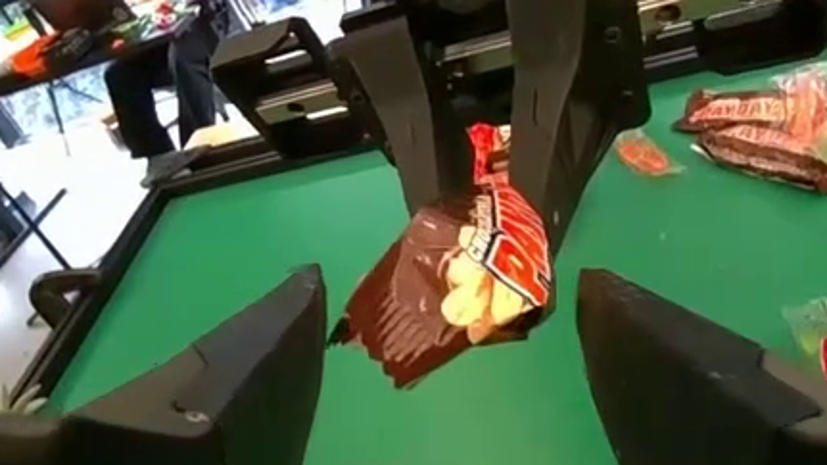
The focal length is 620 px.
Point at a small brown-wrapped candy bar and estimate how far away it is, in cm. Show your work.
Pixel: (762, 150)
Edge pixels: (768, 178), (779, 131)
Size in the image = √((779 - 768)² + (178 - 131)²) = 48 px
Actual size ≈ 3.4 cm
Depth = focal length · actual size / size in the image = 620 · 3.4 / 48 = 43.9 cm
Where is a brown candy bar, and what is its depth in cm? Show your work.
Pixel: (720, 110)
Edge pixels: (685, 111), (785, 111)
Size in the image = 785 - 685 = 100 px
Actual size ≈ 7.5 cm
Depth = focal length · actual size / size in the image = 620 · 7.5 / 100 = 46.5 cm
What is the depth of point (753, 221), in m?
0.404
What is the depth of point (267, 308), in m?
0.088
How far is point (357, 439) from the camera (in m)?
0.373
